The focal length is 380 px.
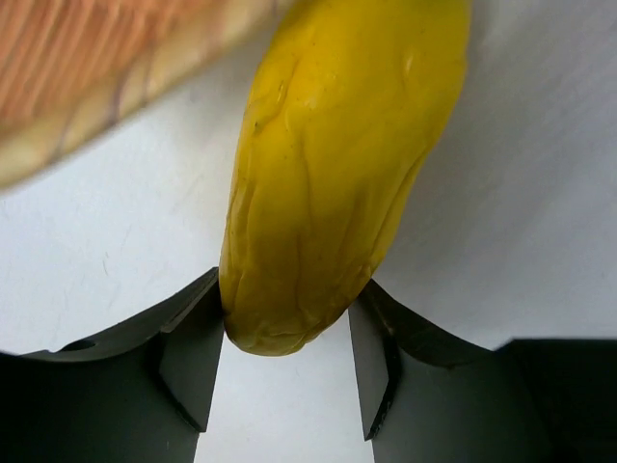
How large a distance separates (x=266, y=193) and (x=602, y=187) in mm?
101

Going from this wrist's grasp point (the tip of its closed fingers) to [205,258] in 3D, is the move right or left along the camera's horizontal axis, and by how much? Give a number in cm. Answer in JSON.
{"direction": "left", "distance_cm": 3.8}

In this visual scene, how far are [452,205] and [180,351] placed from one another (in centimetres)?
9.7

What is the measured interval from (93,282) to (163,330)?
14.2 cm

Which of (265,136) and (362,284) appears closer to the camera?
(265,136)

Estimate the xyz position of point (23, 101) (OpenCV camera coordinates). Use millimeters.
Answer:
(-57, -27, 76)

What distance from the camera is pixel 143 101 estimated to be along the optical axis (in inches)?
2.77

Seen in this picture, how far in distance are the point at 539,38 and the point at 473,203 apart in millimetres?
50

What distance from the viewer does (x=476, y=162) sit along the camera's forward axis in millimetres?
116

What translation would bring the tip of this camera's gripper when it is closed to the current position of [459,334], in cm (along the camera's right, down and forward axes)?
(7.4, 2.6, 1.4)

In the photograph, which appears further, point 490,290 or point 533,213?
point 490,290

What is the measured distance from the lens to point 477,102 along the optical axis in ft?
0.348

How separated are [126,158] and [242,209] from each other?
79 millimetres

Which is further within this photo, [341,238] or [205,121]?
[205,121]

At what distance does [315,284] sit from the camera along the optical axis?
10.2cm

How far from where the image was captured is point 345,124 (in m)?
0.080

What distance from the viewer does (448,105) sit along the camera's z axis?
85mm

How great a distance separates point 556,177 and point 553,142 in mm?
12

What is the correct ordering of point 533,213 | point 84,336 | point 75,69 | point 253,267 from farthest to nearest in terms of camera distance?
point 84,336 → point 533,213 → point 253,267 → point 75,69

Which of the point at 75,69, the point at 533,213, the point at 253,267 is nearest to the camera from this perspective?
the point at 75,69

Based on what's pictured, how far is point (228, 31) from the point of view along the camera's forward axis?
0.065 metres

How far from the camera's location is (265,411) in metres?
0.246

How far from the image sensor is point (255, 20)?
0.212ft

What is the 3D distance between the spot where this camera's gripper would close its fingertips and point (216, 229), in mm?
37

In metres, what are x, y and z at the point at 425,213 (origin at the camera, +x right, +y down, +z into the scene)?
(0.043, -0.007, 0.131)

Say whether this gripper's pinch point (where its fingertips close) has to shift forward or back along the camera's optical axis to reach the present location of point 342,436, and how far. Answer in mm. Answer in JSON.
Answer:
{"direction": "forward", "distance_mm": 91}

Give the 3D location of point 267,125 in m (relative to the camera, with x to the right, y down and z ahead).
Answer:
(-0.007, -0.024, 0.084)
